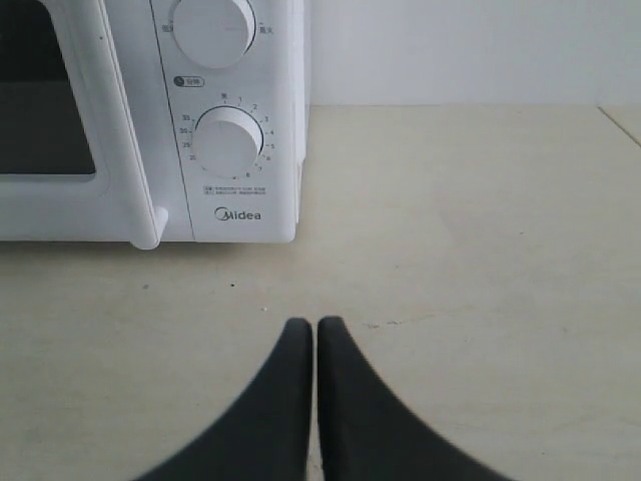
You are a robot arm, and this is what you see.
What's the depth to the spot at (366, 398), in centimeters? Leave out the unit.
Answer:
8.0
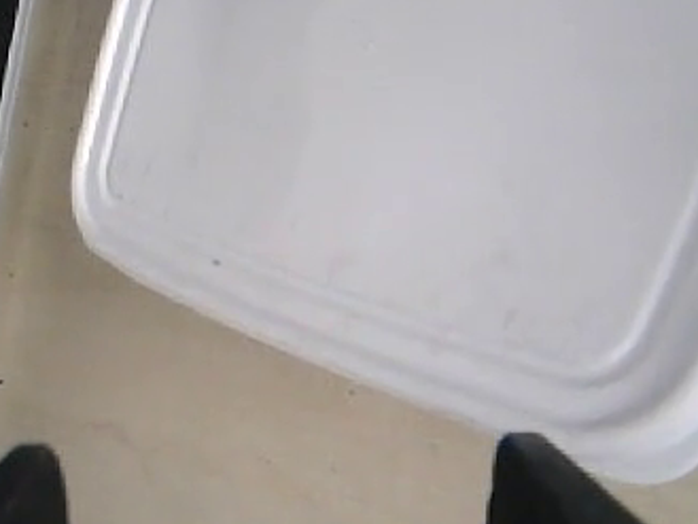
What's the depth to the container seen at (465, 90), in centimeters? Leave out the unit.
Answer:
21.5
